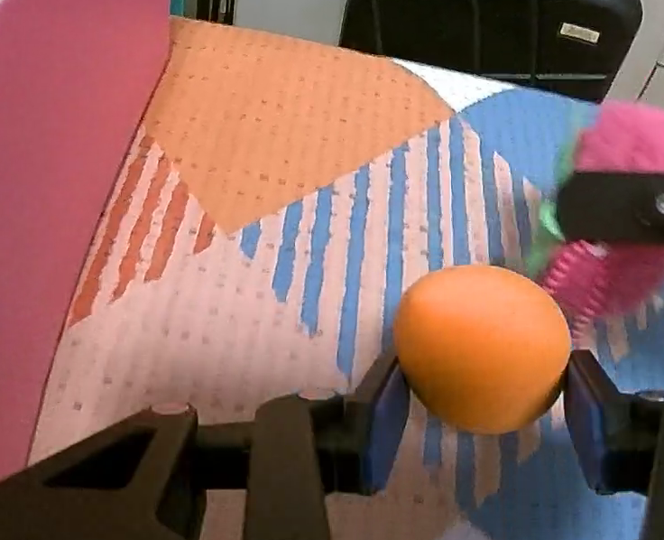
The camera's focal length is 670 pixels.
(1) Pick the farther one: the spot at (616, 358) or the spot at (562, 25).
1. the spot at (616, 358)
2. the spot at (562, 25)
Solution: 2
(2) For this photo, is the spot at (196, 45) or the spot at (216, 271) closer to the camera?
1. the spot at (196, 45)
2. the spot at (216, 271)
Solution: 2
(3) From the camera, how far is the spot at (218, 156)?
1. 16cm
2. 25cm
Solution: 2
(4) How much distance separates the camera from the spot at (339, 264)?
1. 12cm
2. 23cm
Solution: 2
